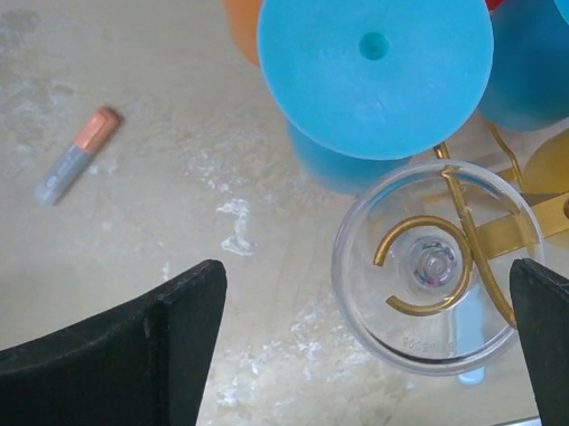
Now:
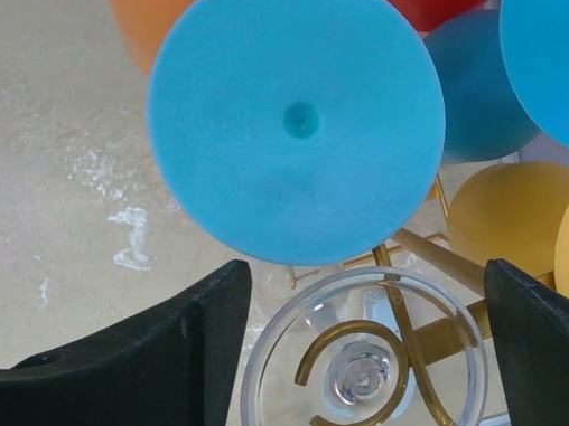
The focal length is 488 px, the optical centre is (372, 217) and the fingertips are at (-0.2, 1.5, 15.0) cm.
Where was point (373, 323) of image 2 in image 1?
[439, 218]
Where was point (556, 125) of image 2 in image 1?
out of view
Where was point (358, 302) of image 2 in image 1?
[424, 201]
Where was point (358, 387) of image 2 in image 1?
[431, 271]
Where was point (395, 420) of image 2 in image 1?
[465, 304]
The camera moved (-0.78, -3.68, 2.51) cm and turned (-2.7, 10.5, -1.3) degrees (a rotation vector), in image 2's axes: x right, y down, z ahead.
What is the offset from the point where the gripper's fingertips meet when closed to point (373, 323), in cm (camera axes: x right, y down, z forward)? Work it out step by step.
Match in image 1: (439, 218)
Lens distortion: small
Without the rotation = (439, 218) rotated by (2.7, -10.5, 1.3) degrees = (349, 196)
Disparity in y = 196 - 323 = -127 px
Pixels from centre = 196 - 217 = -21 px
Depth = (focal length × move down - pixels from centre × move ahead) / disparity = (488 × (-3.68) - (-21) × 2.51) / (-127) = (-1795.84 - (-52.71)) / (-127) = -1743.13 / (-127) = 13.7 cm
Right of the camera = (x - centre x) × depth / focal length = (373 - 372) × 13.7 / 488 = 0.0 cm
Down from the camera = (y - centre y) × depth / focal length = (323 - 217) × 13.7 / 488 = 3.0 cm
From the fingertips = (right, down, depth) - fingertips = (0.0, 3.0, 13.7) - (-0.2, 1.5, 15.0) = (0.2, 1.5, -1.3) cm
Between the fingers? yes
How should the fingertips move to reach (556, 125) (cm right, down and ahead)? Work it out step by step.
Match in image 1: out of view, so can't triangulate
Estimated depth ≈ 13.7 cm
Right of the camera = (x - centre x) × depth / focal length = (556 - 372) × 13.7 / 488 = 5.2 cm
Down from the camera = (y - centre y) × depth / focal length = (125 - 217) × 13.7 / 488 = -2.6 cm
From the fingertips = (right, down, depth) - fingertips = (5.2, -2.6, 13.7) - (-0.2, 1.5, 15.0) = (5.4, -4.1, -1.3) cm
Between the fingers? no
